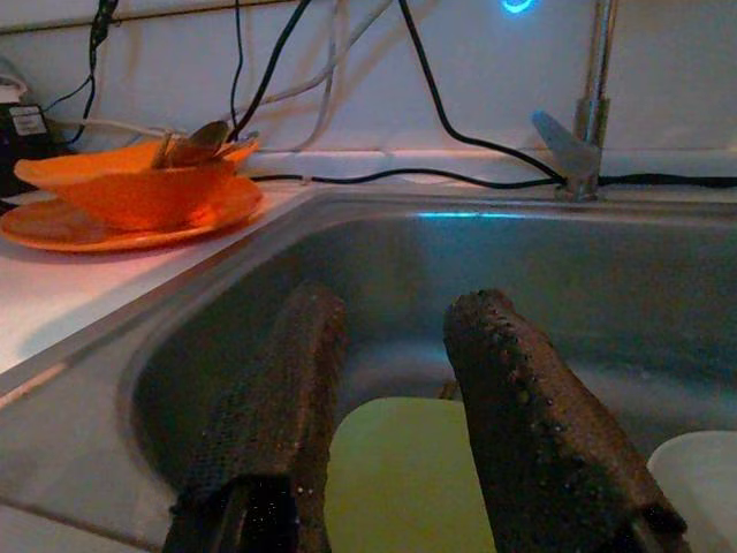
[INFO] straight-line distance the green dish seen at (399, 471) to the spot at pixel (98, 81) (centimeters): 60
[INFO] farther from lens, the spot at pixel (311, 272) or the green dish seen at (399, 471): spot at pixel (311, 272)
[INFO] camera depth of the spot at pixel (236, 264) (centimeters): 33
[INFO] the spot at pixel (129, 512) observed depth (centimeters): 14
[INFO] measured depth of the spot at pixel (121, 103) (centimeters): 59
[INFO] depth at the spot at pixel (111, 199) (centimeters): 35
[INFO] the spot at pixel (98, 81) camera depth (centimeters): 59
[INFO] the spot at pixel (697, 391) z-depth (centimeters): 39
